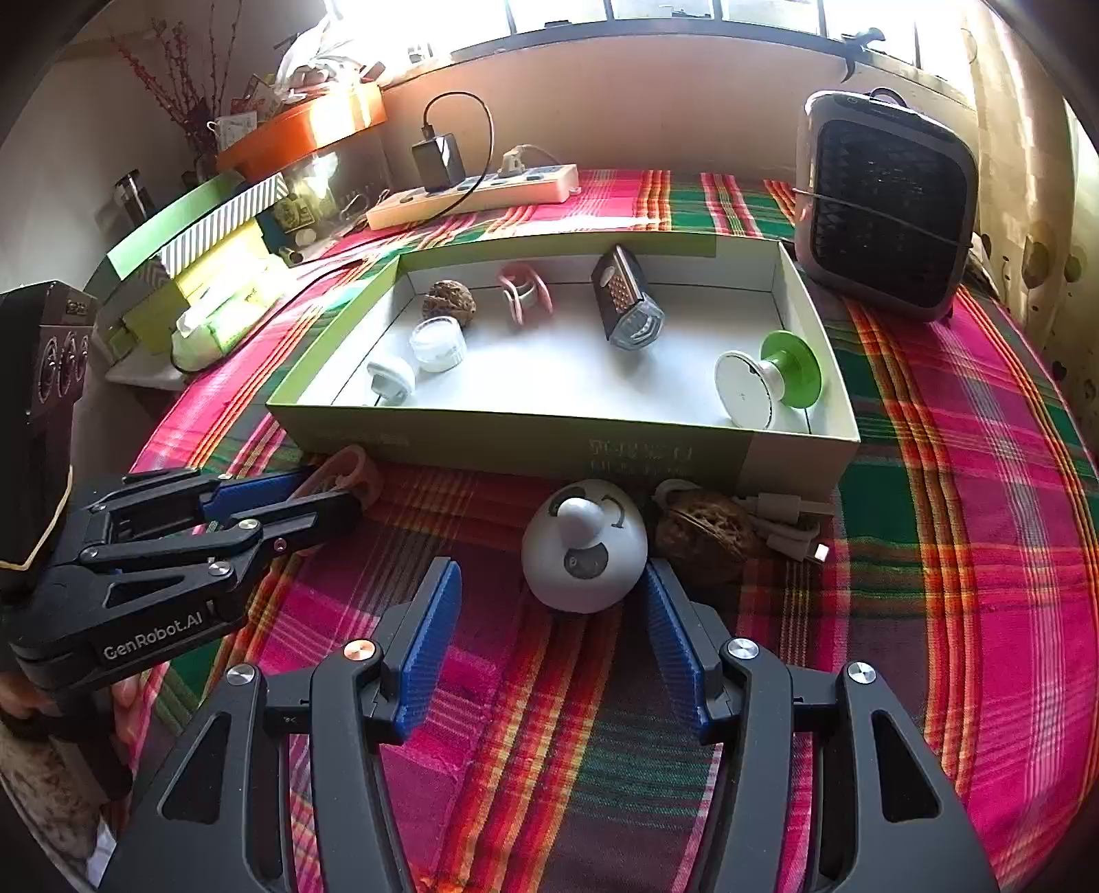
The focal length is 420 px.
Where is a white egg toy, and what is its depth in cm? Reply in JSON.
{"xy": [585, 544], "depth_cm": 10.9}
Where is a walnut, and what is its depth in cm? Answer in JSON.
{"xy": [448, 299], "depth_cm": 21.3}
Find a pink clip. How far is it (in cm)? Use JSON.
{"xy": [516, 277], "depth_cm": 23.0}
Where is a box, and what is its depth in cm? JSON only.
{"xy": [543, 398], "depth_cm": 18.5}
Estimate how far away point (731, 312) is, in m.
0.201
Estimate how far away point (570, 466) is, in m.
0.144
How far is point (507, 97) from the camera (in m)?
0.430
